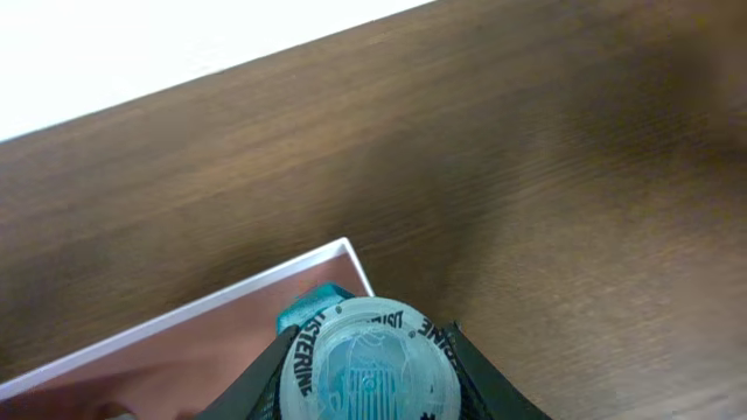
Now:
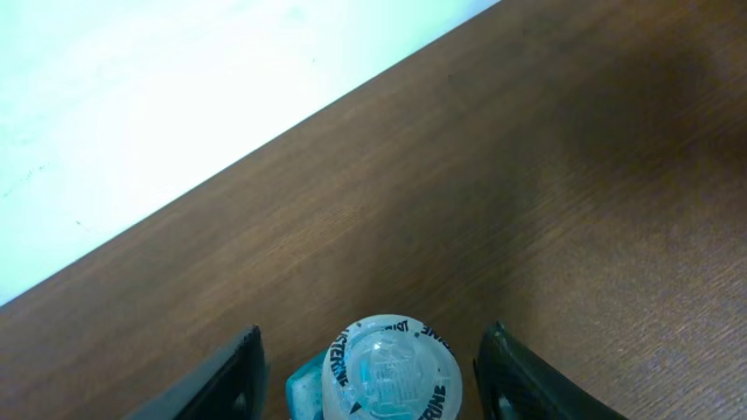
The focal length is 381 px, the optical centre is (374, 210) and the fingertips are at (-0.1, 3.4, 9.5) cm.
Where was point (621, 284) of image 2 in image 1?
[572, 244]
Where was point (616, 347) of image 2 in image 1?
[553, 293]
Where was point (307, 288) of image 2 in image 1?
[298, 188]
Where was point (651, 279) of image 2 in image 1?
[599, 246]
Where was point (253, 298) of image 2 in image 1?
[246, 186]
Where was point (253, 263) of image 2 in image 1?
[253, 156]
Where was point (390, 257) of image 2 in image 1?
[379, 178]
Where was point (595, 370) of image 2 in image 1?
[529, 307]
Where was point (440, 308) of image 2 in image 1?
[413, 230]
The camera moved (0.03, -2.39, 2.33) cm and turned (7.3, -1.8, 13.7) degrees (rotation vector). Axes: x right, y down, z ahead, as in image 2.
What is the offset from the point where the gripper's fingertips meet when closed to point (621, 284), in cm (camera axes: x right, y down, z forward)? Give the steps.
Same point in image 1: (572, 244)
Lens distortion: small
Corrected for the turn = (572, 244) rotated by (-7.3, 1.8, -13.7) degrees = (598, 243)
Disparity in y = 243 − 284 = -41 px
Pixels from centre = 243 − 210 = 33 px
Depth = (focal length × move down − pixels from centre × move ahead) / disparity = (381 × (-2.39) − 33 × 2.33) / (-41) = (-910.59 − 76.89) / (-41) = -987.48 / (-41) = 24.1 cm
Right of the camera ≈ 15.8 cm
Down from the camera ≈ 4.7 cm
Offset = (right, down, depth) − fingertips = (15.8, 4.7, 24.1) − (-0.1, 3.4, 9.5) = (15.9, 1.3, 14.6) cm
Would the fingertips close on that exact spot? no
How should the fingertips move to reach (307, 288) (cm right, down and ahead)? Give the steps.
Same point in image 1: (298, 188)
Lens distortion: small
Corrected for the turn = (298, 188) rotated by (-7.3, 1.8, -13.7) degrees = (313, 253)
Disparity in y = 253 − 288 = -35 px
Pixels from centre = 253 − 210 = 43 px
Depth = (focal length × move down − pixels from centre × move ahead) / disparity = (381 × (-2.39) − 43 × 2.33) / (-35) = (-910.59 − 100.19) / (-35) = -1010.78 / (-35) = 28.9 cm
Right of the camera = (x − centre x) × depth / focal length = (307 − 374) × 28.9 / 381 = -5.1 cm
Down from the camera = (y − centre y) × depth / focal length = (288 − 210) × 28.9 / 381 = 5.9 cm
Offset = (right, down, depth) − fingertips = (-5.1, 5.9, 28.9) − (-0.1, 3.4, 9.5) = (-5.0, 2.5, 19.4) cm
Would the fingertips close on that exact spot? no
